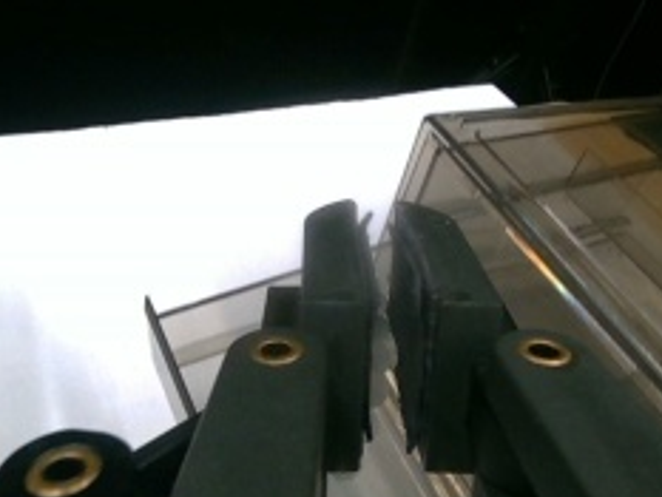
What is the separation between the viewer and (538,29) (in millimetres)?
1222

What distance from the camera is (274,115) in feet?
1.097

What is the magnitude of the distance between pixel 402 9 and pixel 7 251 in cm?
108.2

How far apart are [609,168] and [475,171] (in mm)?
85

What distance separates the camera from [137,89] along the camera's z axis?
1.080 m

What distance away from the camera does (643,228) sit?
23.9cm

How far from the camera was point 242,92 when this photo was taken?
46.29 inches

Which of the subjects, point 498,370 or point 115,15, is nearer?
point 498,370

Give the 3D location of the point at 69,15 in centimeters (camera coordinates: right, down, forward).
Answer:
(-40.4, -36.1, 94.1)

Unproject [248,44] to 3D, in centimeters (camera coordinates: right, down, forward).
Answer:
(-14.8, -36.9, 110.5)

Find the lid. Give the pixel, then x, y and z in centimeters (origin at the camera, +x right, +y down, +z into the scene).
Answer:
[211, 325], at (-3.4, 2.2, 17.6)

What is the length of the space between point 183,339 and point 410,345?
102 mm

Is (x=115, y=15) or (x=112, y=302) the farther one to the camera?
(x=115, y=15)

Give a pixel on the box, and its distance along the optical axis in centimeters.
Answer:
(646, 222), 23.9 centimeters

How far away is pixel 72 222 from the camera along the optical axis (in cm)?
25.5

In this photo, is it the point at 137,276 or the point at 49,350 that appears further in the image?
the point at 137,276

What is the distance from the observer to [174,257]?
0.252 m

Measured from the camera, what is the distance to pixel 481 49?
1327 mm
